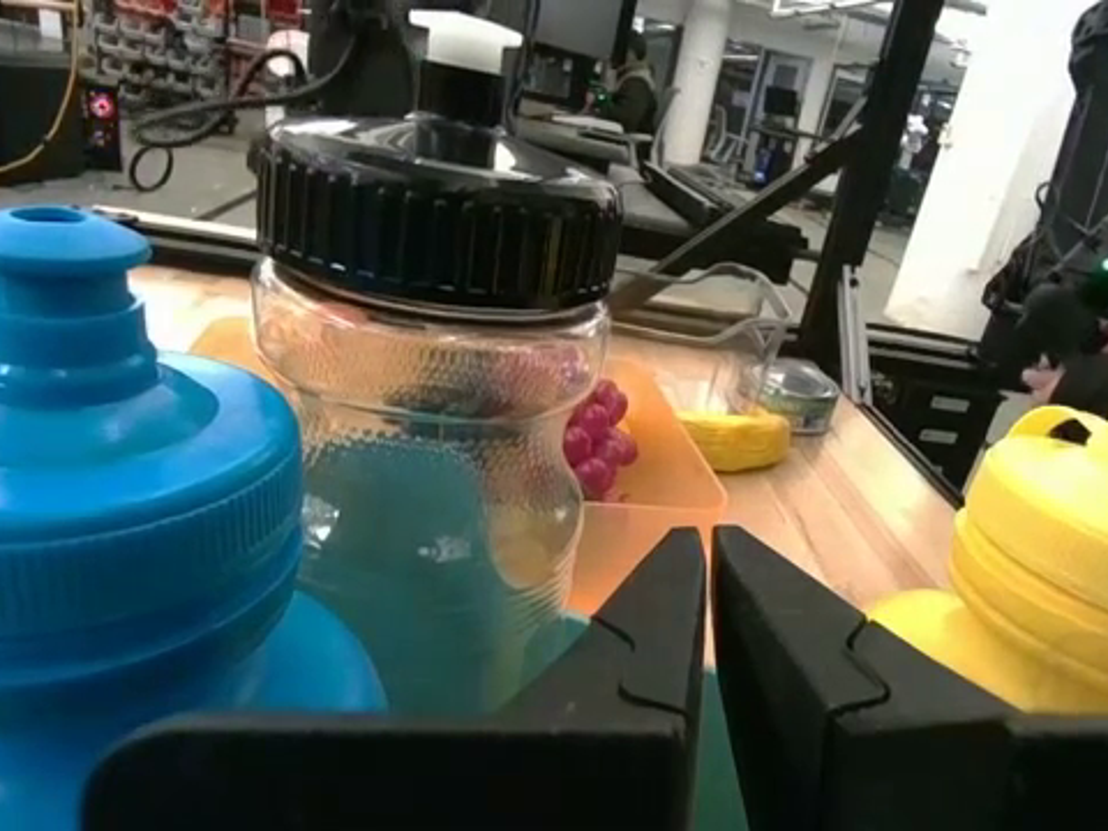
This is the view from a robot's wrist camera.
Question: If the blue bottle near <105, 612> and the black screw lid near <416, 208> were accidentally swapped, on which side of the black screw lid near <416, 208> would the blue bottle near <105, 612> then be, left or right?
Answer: right

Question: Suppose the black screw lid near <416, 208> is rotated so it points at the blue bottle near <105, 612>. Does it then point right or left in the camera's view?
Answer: left

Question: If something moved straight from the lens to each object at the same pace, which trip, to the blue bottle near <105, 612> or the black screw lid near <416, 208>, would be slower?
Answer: the black screw lid

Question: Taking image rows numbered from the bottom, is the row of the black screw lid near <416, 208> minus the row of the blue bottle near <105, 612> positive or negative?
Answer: positive

